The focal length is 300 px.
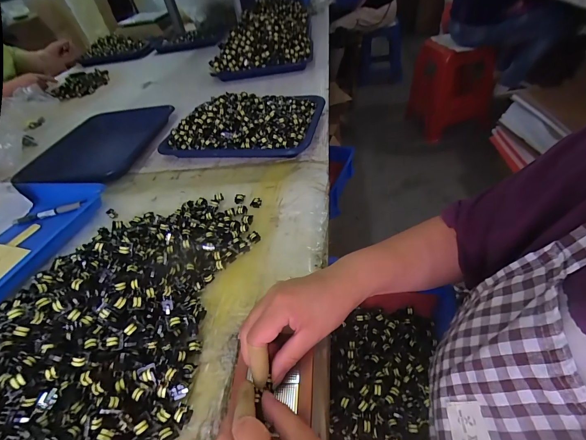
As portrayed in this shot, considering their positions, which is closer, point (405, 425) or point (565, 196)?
point (565, 196)

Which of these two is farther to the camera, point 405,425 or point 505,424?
point 405,425

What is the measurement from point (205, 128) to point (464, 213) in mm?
513

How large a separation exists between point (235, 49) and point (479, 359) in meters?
1.020

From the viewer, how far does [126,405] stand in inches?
10.57

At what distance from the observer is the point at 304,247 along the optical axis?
1.319ft

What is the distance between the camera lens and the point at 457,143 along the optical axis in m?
1.574

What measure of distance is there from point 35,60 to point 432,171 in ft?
6.208

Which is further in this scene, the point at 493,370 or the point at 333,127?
the point at 333,127

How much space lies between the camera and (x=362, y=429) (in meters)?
0.314

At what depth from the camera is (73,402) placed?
0.259 meters

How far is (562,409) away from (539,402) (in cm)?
1.2

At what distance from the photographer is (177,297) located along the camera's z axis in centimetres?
33.8

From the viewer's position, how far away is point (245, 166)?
1.979 feet

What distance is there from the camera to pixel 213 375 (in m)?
0.295

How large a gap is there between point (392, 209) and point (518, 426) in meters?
1.259

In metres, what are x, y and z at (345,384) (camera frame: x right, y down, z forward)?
(0.064, 0.197, 0.365)

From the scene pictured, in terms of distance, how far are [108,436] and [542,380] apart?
0.308 metres

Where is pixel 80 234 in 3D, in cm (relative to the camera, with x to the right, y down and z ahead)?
(-33.7, 2.3, 49.8)

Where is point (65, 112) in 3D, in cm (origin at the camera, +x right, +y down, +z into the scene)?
(-73.5, -35.0, 101.0)

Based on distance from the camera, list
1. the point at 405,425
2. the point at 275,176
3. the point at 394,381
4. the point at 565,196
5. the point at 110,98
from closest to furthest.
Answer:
the point at 565,196 → the point at 405,425 → the point at 394,381 → the point at 275,176 → the point at 110,98

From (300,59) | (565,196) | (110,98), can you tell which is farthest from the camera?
(110,98)

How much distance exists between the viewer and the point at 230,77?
98.9 centimetres
